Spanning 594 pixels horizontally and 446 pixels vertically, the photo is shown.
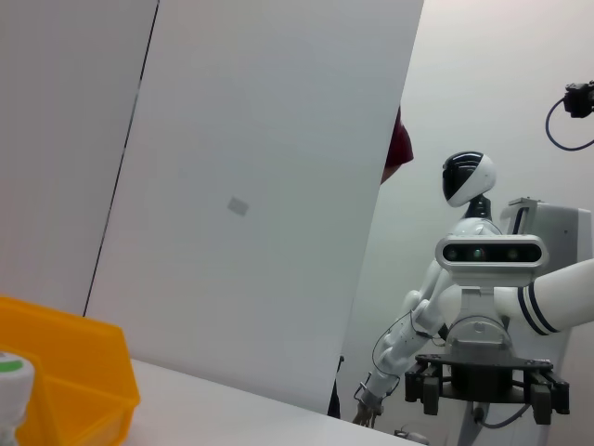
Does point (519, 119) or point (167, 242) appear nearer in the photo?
point (167, 242)

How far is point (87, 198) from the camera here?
823 mm

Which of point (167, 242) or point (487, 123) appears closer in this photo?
point (167, 242)

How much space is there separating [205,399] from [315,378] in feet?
0.587

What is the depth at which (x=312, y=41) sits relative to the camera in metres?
0.857

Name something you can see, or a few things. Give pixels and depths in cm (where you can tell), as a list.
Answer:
- bin (69, 372): 53.0 cm
- bottle cap (10, 372)

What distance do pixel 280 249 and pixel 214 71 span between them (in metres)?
0.291

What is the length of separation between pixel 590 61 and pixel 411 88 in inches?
30.10

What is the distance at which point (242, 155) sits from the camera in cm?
86.5

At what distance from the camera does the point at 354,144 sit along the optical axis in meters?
0.850

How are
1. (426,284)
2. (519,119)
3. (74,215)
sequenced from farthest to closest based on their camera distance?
(519,119) → (426,284) → (74,215)

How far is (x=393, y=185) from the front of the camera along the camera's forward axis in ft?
8.321

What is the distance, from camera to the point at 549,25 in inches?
98.25

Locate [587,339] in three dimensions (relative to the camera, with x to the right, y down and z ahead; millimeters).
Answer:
(1188, 458, 2284)

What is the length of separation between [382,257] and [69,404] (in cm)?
210.8

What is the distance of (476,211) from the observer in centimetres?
209.1

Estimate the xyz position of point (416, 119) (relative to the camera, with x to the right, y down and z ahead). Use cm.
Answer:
(56.0, -47.3, 253.4)

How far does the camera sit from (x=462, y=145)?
8.223ft
